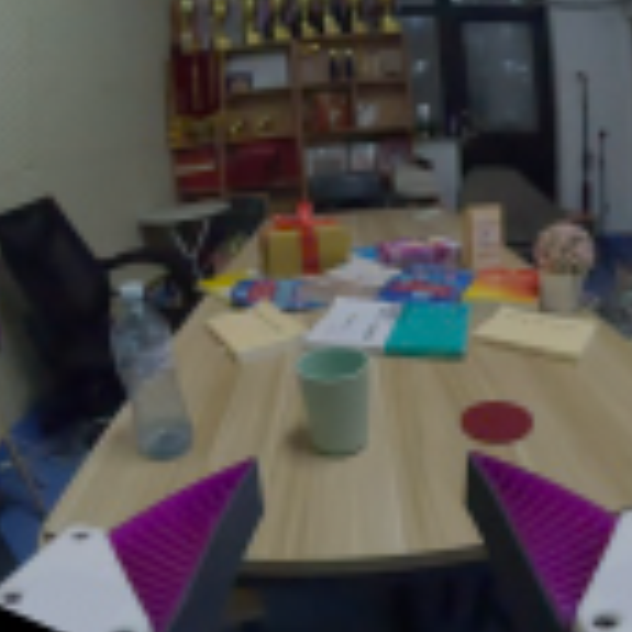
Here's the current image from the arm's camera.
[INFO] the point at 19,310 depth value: 1869 millimetres
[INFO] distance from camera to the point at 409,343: 781 millimetres
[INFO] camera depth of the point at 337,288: 1066 millimetres
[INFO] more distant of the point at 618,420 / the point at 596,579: The point at 618,420
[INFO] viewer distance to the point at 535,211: 2882 millimetres
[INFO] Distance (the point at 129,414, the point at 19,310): 1612 millimetres
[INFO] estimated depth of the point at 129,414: 671 millimetres
